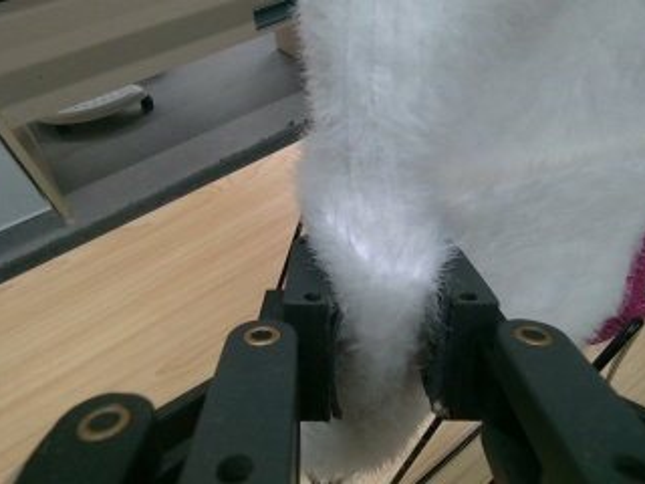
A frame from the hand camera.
> Can you tell how far point 442,41 is from the camera? No need to be exact. Don't use digits.
seven centimetres
> What's the distance from my viewpoint to point 283,240? No need to be exact. Don't use digits.
forty-one centimetres
> How far does the camera sit from point 236,309? No need to be exact. Don't use digits.
thirty-seven centimetres
> Taking depth into account, what's the distance between point 523,61 and point 283,240? No need to be exact. Don't use digits.
thirty-four centimetres
> Estimate the distance between the camera and point 496,194. No need to be exact. Don't use digits.
ten centimetres
> How long would a straight line from point 442,41 to point 496,194 be? No need to be exact. Don't use digits.
four centimetres
> dist point 261,335 to point 236,309? No need to be exact. Don't use digits.
thirty centimetres
